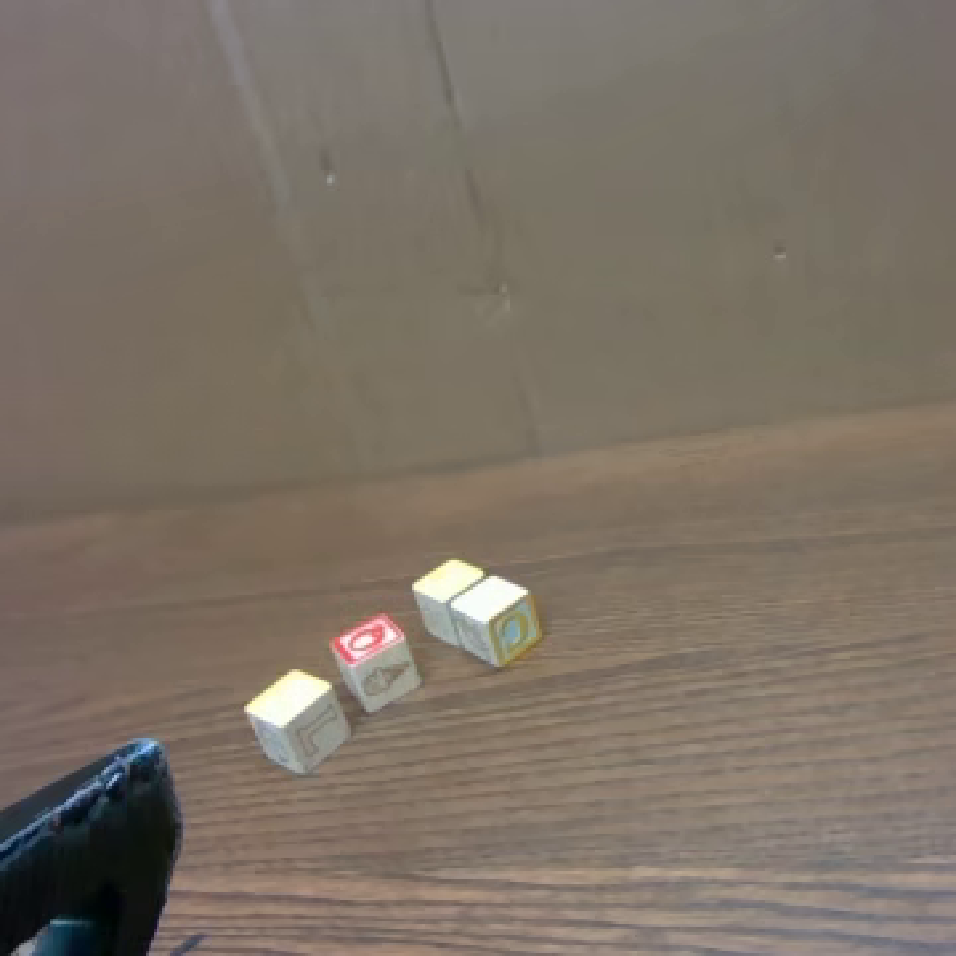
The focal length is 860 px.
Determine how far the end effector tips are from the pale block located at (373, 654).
335 millimetres
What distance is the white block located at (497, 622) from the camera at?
420 millimetres
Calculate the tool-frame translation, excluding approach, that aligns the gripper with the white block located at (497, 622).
46 millimetres to the left, 169 millimetres down
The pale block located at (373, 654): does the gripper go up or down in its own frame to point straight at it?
down
